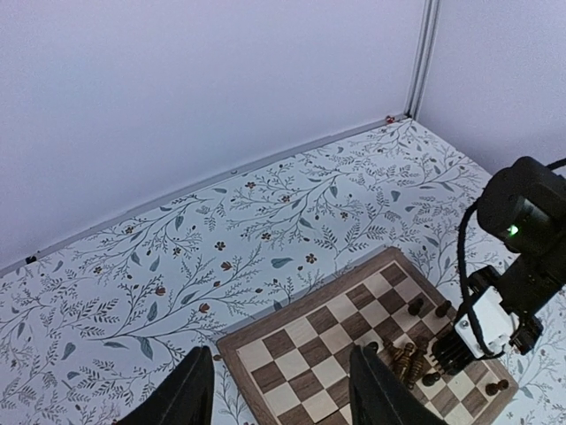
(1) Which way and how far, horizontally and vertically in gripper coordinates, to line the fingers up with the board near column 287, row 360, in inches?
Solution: Right by 0.3 inches, down by 8.2 inches.
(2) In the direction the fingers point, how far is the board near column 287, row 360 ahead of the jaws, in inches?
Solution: 5.9 inches.
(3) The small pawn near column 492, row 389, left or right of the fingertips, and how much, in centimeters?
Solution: Right by 25.6 centimeters.
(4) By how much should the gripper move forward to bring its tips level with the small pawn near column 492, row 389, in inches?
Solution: 3.0 inches.
